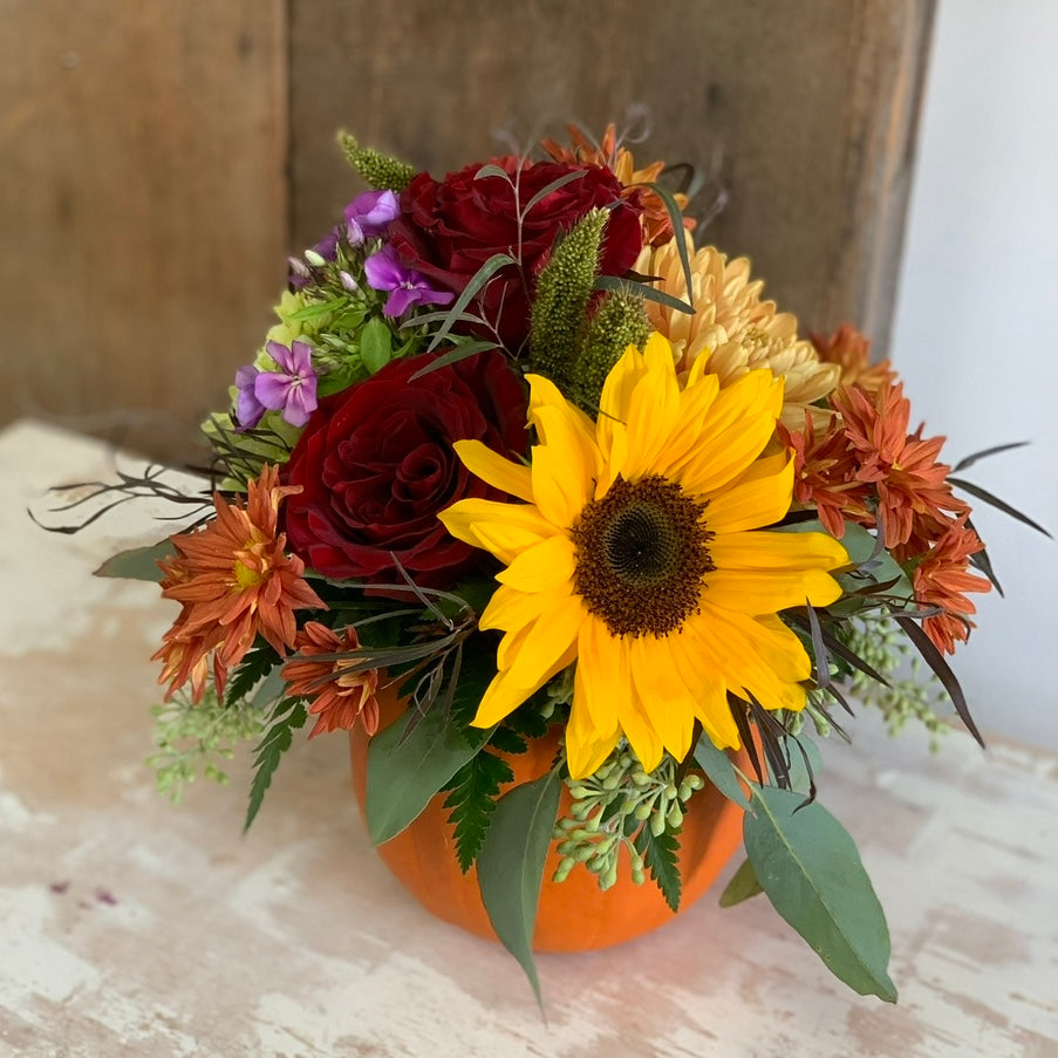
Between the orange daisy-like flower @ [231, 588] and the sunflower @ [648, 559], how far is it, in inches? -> 4.9 inches
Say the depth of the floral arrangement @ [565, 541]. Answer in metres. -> 0.496 metres
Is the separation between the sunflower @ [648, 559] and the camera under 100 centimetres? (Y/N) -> Y
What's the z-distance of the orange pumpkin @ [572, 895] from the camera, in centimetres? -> 57.5 centimetres
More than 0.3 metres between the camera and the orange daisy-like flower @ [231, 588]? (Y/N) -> Y
